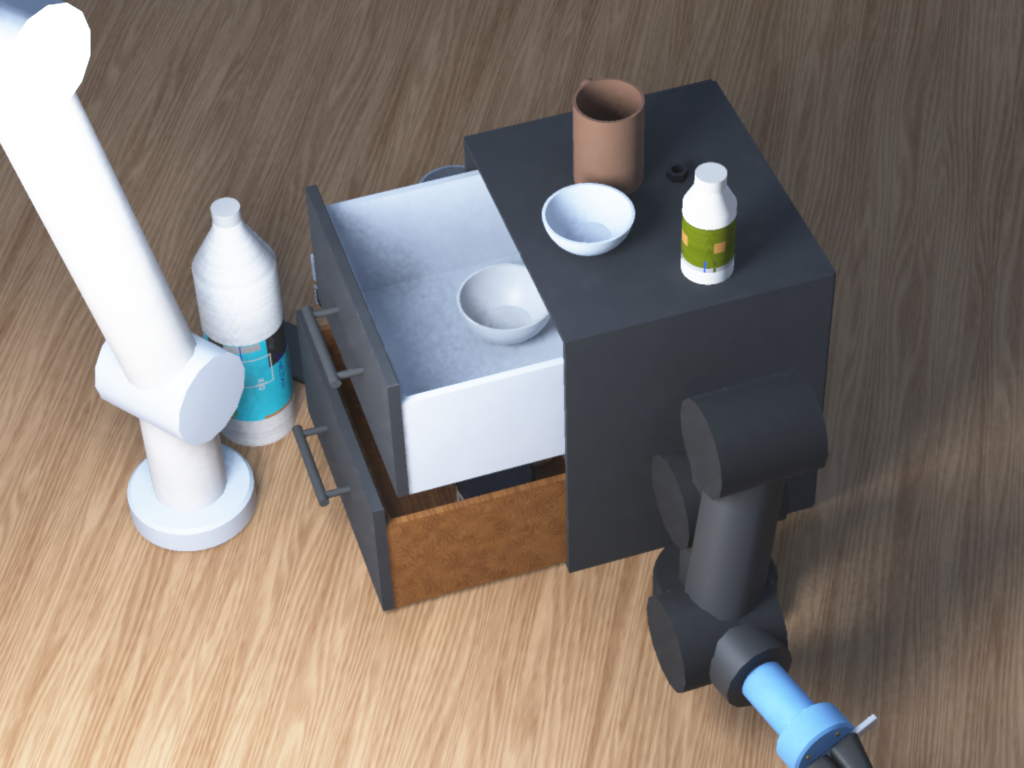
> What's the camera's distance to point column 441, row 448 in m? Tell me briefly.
2.30 m, roughly.
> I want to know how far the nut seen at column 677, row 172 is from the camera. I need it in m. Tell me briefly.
Looks like 2.41 m.
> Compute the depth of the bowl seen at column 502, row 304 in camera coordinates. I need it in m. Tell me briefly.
Approximately 2.51 m.
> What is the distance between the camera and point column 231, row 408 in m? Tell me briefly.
It's roughly 2.44 m from the lens.
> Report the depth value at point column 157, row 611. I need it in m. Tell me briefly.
2.46 m, roughly.
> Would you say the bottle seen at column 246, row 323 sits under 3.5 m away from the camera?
yes
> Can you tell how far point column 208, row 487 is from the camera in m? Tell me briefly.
2.50 m, roughly.
